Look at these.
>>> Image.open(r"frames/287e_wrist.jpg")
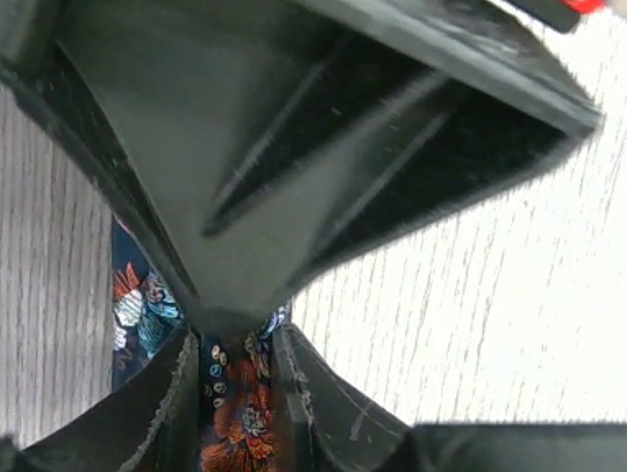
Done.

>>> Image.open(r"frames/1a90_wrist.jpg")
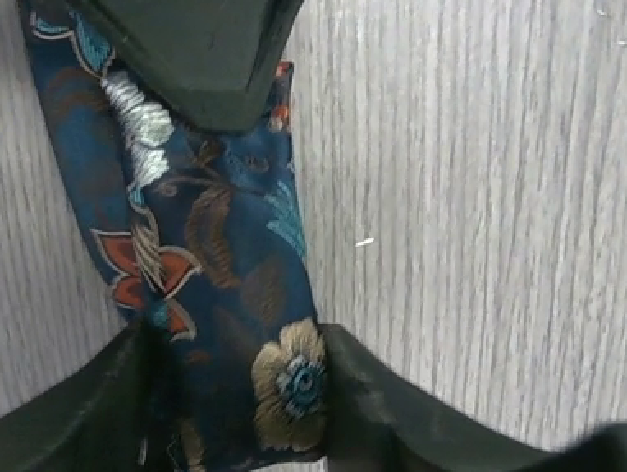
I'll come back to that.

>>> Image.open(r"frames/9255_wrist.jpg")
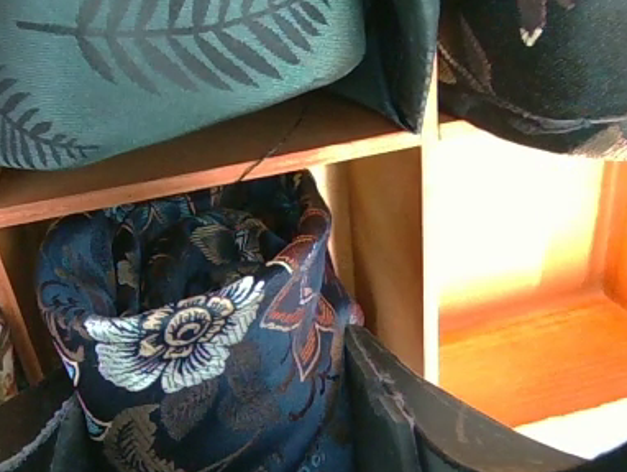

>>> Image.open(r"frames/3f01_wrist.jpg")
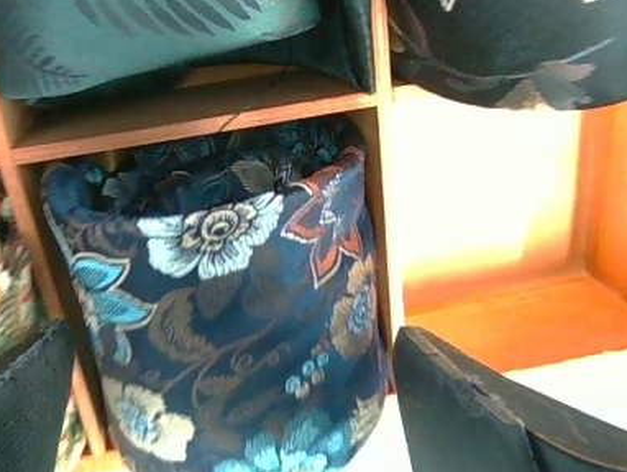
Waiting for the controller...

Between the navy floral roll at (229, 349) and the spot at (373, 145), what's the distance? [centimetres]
5.8
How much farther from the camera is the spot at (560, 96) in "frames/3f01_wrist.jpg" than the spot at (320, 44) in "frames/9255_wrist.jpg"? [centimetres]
3.6
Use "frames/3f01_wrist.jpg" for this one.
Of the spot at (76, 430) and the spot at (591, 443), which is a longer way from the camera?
spot at (76, 430)
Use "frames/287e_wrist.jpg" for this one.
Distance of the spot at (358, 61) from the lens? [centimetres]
8.1
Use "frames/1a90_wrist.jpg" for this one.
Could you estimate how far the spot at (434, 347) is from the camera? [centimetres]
16.1
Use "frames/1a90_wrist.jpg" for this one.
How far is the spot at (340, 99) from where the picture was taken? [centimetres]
14.1
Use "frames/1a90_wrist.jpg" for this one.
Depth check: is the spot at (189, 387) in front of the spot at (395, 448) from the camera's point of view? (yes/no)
no
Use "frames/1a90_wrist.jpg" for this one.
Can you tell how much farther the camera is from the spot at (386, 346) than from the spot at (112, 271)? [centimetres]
2.6
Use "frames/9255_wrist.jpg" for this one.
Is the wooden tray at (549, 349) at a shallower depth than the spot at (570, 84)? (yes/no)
no
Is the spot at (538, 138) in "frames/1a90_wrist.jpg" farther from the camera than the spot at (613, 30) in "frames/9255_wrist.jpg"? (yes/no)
yes
